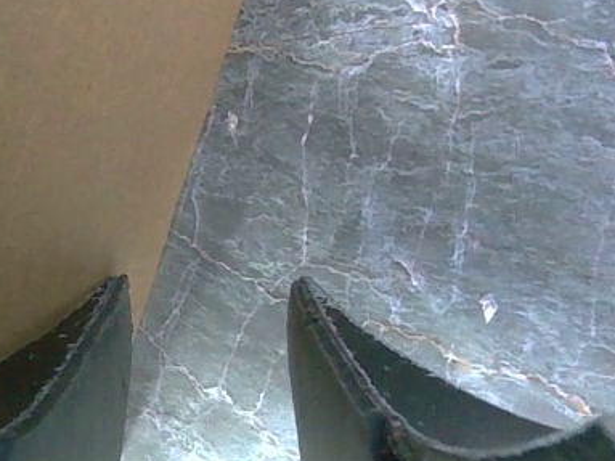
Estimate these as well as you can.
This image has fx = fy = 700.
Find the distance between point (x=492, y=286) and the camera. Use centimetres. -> 15.2 cm.
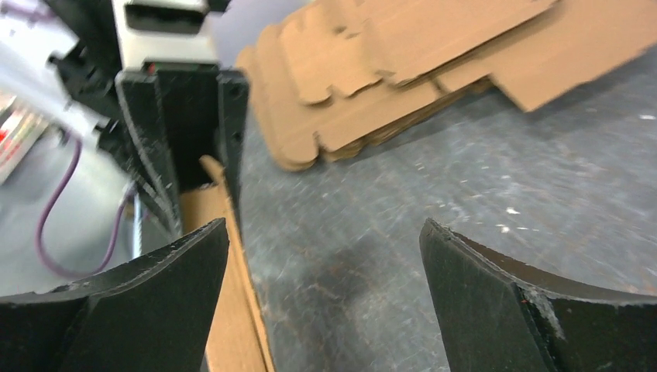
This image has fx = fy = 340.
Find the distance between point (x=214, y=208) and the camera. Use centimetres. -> 23.1 cm.
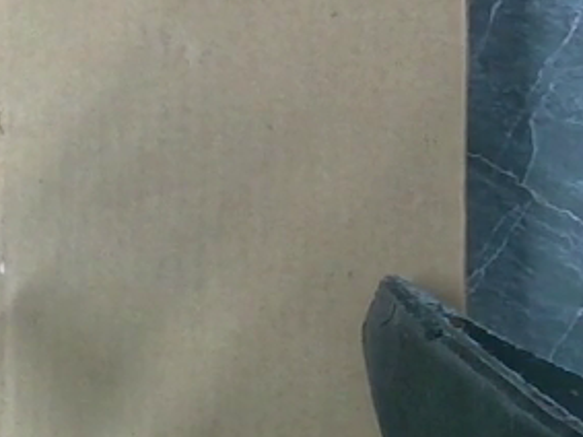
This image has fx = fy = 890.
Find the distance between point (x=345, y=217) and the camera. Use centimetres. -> 15.9 cm.
